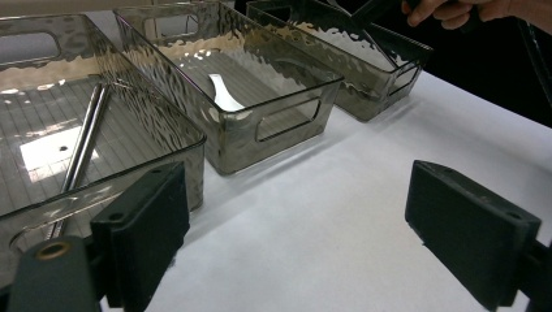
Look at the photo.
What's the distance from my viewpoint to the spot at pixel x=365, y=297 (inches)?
8.3
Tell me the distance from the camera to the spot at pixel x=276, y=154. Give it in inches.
12.2
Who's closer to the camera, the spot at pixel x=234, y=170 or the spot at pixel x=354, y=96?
spot at pixel x=234, y=170
